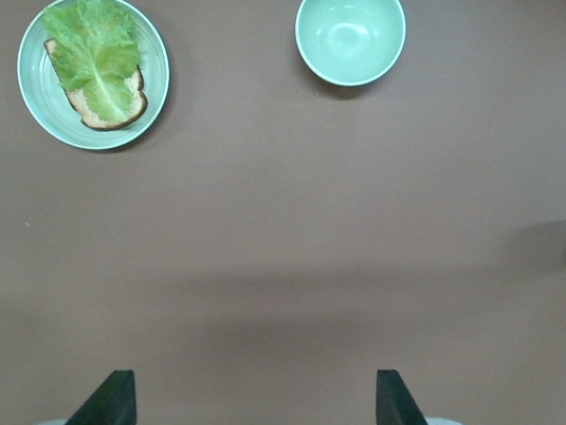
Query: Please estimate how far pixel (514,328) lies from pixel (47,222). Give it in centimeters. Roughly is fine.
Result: Close to 69 centimeters.
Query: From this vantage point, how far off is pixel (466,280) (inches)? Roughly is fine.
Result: 23 inches from the camera.
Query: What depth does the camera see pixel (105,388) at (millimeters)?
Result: Pixel (105,388) sits about 132 millimeters away.
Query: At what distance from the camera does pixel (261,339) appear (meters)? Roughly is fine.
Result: 0.59 meters from the camera.
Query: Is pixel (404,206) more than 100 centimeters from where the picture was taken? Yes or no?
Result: no
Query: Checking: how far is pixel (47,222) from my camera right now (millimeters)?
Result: Close to 578 millimeters.
